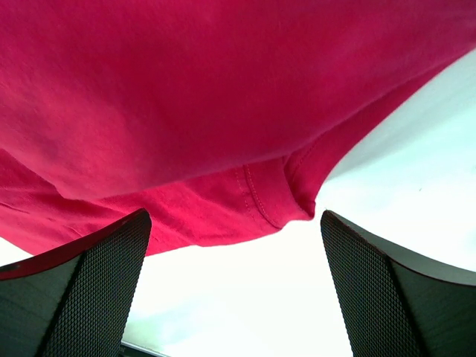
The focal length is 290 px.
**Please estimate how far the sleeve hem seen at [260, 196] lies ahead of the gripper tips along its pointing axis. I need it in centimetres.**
1.1

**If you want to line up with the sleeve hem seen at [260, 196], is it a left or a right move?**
right

